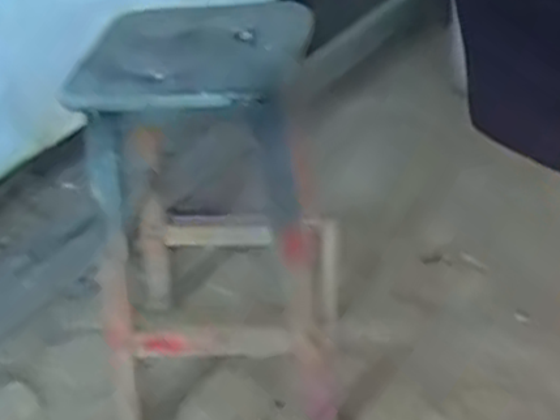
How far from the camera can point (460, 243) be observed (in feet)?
5.715

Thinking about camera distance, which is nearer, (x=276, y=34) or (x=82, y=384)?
(x=276, y=34)

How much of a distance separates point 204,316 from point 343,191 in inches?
13.33

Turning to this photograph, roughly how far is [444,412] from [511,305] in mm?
271

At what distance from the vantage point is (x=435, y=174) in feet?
6.061

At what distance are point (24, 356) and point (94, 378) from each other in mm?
130

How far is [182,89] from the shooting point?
3.830 ft

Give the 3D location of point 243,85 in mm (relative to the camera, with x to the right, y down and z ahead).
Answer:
(-46, -156, 1201)

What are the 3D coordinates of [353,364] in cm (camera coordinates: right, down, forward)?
(11.4, 24.3, 150.9)

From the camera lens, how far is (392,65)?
1.916 metres

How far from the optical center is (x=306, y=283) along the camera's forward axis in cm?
135.3

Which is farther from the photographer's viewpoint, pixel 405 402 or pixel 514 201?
pixel 514 201

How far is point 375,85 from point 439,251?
1.149 ft

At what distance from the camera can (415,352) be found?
61.01 inches

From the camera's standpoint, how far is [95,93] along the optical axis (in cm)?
109.4

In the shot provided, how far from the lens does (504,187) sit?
1868mm

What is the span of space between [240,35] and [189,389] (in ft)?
1.845

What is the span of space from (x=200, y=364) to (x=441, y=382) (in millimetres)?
374

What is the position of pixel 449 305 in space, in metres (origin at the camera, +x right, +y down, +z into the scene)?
(0.284, 0.161, 1.628)

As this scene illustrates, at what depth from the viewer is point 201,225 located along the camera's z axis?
1.567 meters

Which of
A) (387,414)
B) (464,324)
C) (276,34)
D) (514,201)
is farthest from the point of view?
(514,201)

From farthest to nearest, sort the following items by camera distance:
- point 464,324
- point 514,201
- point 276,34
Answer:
point 514,201 → point 464,324 → point 276,34

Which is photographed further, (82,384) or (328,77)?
(328,77)
